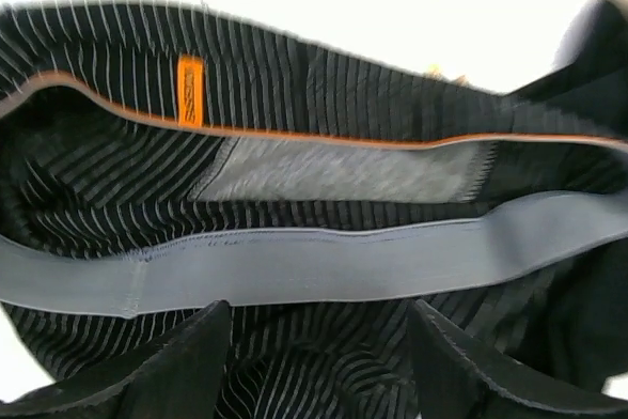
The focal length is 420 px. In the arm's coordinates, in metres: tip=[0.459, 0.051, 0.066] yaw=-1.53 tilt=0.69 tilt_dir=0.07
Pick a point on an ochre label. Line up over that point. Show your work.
Ochre label: pixel (190, 66)
Going straight down, the gripper lands at: (324, 289)
Error right in the image ≈ -0.045 m
Error up in the image ≈ 0.083 m
Image right, in the arm's axes = (cos(yaw), sin(yaw)) = (cos(-1.53), sin(-1.53)) = (0.041, -0.999)
Image up, in the arm's axes = (-sin(yaw), cos(yaw)) = (0.999, 0.041)
Move = error right * image right + error up * image up = -0.045 * (0.041, -0.999) + 0.083 * (0.999, 0.041) = (0.081, 0.048) m
New position = tip + move = (0.459, 0.051) + (0.081, 0.048) = (0.540, 0.099) m
Distance to move = sqrt(0.081^2 + 0.048^2) = 0.094 m
Lined up before the move (within 0.02 m)? 0.094 >= 0.02, so no
